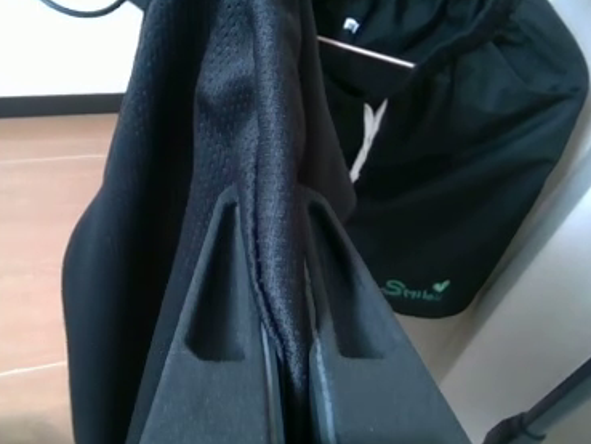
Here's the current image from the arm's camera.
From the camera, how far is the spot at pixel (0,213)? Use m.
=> 1.345 m
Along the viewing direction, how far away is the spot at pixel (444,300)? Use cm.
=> 72.8 cm
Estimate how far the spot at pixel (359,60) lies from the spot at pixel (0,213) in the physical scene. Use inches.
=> 46.8 in
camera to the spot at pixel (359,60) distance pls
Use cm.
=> 57.1 cm
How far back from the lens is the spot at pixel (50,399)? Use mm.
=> 1048 mm
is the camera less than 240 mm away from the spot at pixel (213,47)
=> yep
